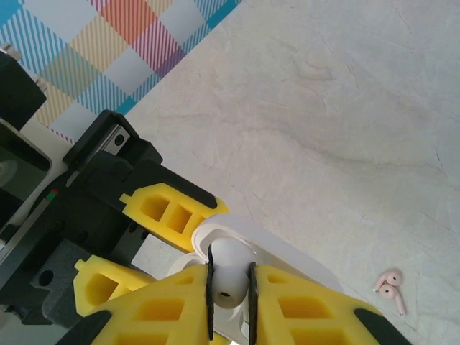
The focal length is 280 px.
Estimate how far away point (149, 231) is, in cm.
12.4
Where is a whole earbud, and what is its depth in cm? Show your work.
Pixel: (232, 255)
Edges: (233, 238), (234, 307)
Apparent span = sqrt((234 - 233)^2 + (307 - 238)^2) = 69 px
Real span ≈ 2.2 cm
Distance = focal length * real span / apparent span = 280 * 2.2 / 69 = 8.9 cm
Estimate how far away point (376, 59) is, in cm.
43.2
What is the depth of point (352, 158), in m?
0.388
